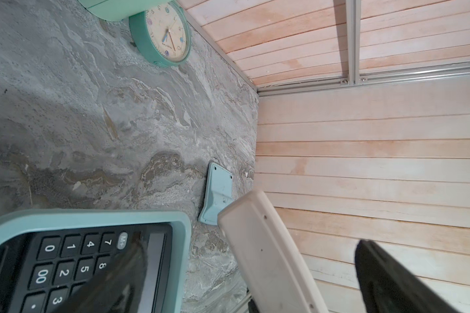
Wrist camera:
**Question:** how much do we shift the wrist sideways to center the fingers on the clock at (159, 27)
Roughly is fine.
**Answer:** 17 cm to the left

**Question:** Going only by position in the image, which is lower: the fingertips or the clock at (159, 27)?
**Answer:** the fingertips

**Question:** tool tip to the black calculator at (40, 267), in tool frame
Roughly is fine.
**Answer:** 18 cm to the left, 10 cm down, 5 cm forward

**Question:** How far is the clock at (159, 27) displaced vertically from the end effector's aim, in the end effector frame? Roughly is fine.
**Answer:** 5 cm up

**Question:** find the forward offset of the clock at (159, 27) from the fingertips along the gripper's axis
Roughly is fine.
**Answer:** roughly 37 cm

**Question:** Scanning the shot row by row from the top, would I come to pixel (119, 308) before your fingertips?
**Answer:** no

